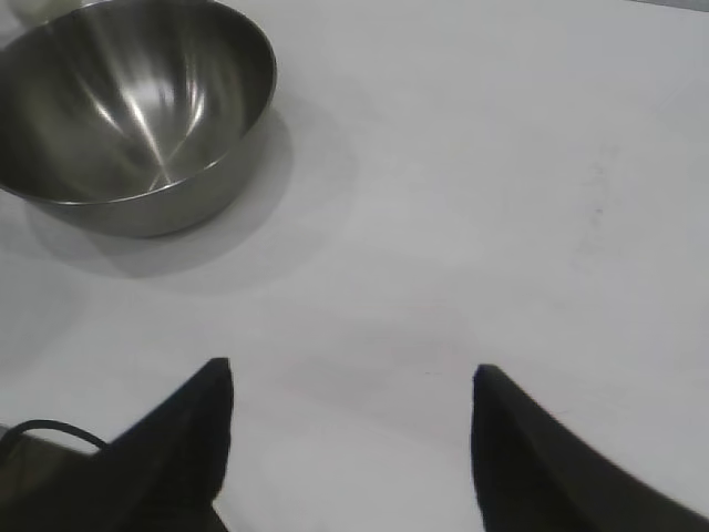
If I drew a straight line from the surface at [650, 215] to the surface at [92, 324], how long would it be in millimeters? Just the number. 349
Distance, the surface at [142, 482] to the surface at [53, 305] in millimeters? Just the number. 304
For this image, determine the depth of the surface at [650, 215]. Use millimeters. Just the number. 367
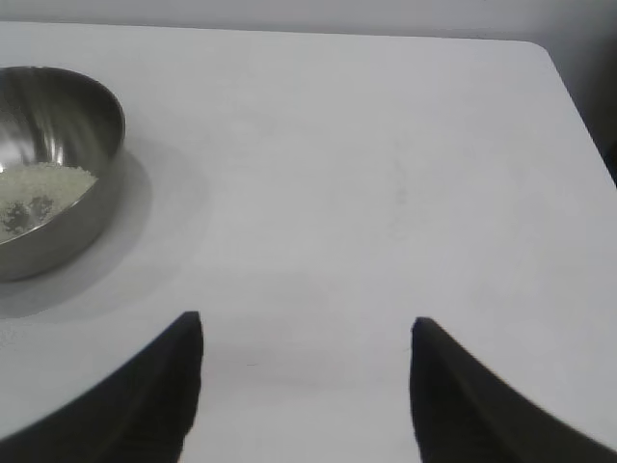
If I drew a straight line from the surface at [558, 259] to the surface at [357, 281], how long would it be in millimeters? Just the number. 151
Distance, the surface at [478, 279] to the surface at [221, 223] in millimeters? Just the number. 196
For this image, determine the depth of the surface at [264, 151]. Use millimeters. Just the number. 437
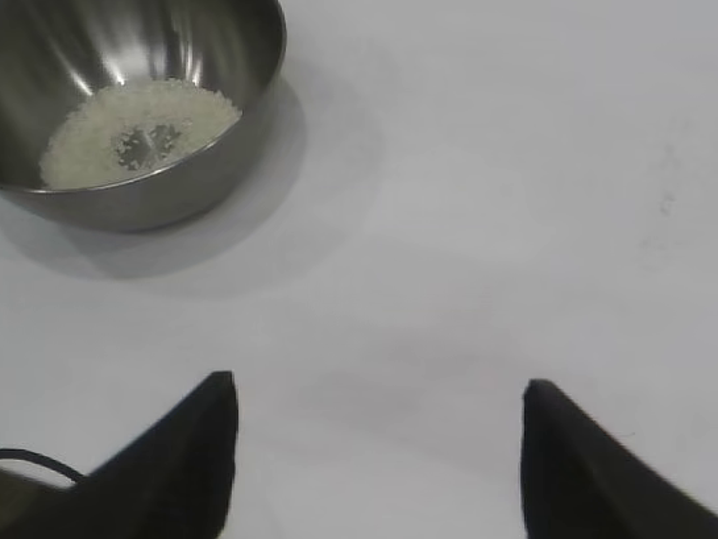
If I drew a straight line from the surface at [270, 531] to the surface at [28, 194], how long would it be in millimeters? Just the number. 178
Distance, the surface at [592, 253] to the surface at [332, 324] in millimeters? Just the number. 139
For this image, determine the depth of the surface at [548, 223]. Use millimeters. Just the number. 359
